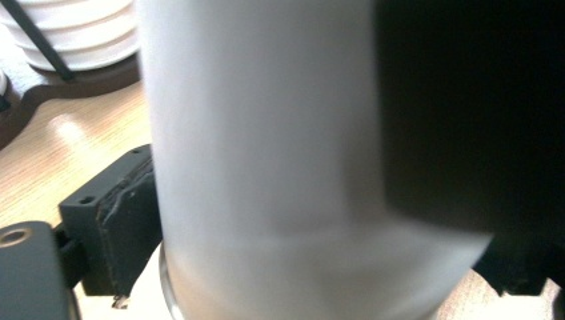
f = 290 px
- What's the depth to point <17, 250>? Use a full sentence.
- From where the picture was taken, point <17, 250> is about 6 centimeters away.
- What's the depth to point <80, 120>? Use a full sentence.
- From where the picture was taken, point <80, 120> is about 18 centimeters away.
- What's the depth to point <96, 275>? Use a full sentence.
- From where the picture was taken, point <96, 275> is about 7 centimeters away.
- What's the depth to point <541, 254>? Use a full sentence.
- From where the picture was taken, point <541, 254> is about 6 centimeters away.
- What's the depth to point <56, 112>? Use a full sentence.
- From where the picture was taken, point <56, 112> is about 18 centimeters away.
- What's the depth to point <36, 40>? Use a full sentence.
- From where the picture was taken, point <36, 40> is about 16 centimeters away.
